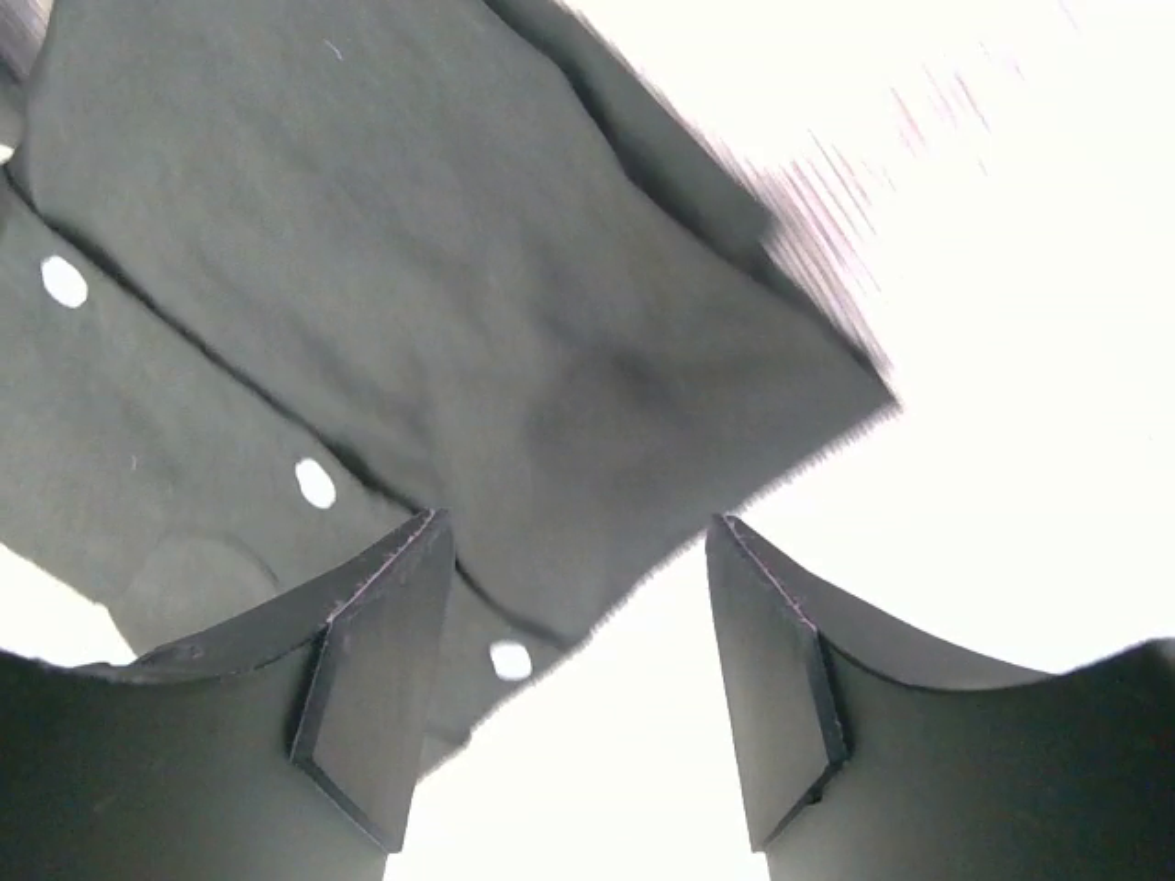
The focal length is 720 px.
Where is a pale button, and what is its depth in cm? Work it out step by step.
Position in the image: (316, 485)
Edges: (300, 461), (329, 505)
Size in the image = √((329 - 300)² + (505 - 461)²) = 53 px
Actual size ≈ 1.8 cm
Depth = focal length · actual size / size in the image = 720 · 1.8 / 53 = 24.5 cm
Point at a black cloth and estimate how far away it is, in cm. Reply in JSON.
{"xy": [406, 246], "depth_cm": 20.6}
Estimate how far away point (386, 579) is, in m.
0.11
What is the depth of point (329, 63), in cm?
19.1
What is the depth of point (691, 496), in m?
0.22
